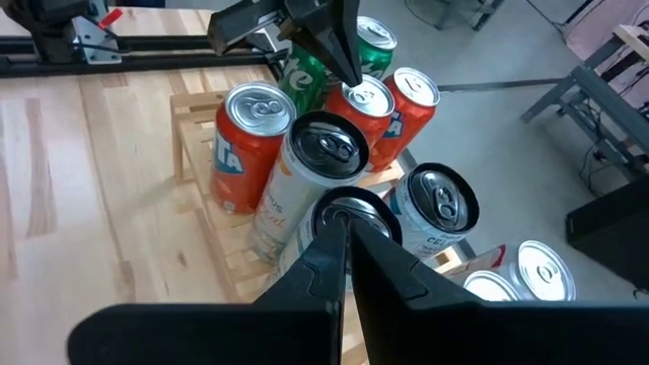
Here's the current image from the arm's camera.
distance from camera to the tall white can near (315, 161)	199 mm
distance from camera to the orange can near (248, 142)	243 mm
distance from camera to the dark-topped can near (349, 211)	186 mm
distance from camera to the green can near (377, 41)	357 mm
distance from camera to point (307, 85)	339 mm
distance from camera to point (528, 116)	2554 mm
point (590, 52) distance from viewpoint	3605 mm
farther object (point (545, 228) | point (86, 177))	point (545, 228)
